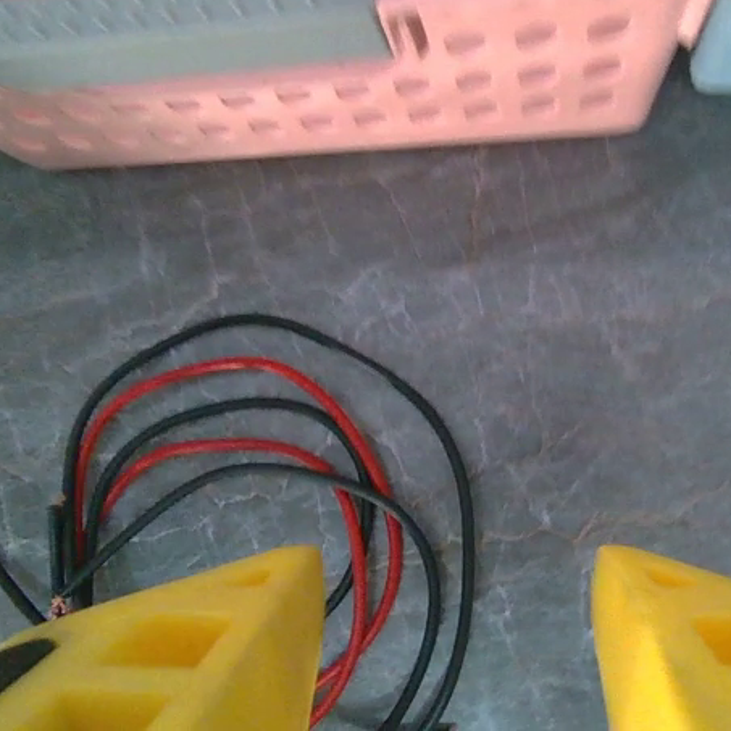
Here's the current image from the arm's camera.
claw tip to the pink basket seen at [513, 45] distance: 104 mm
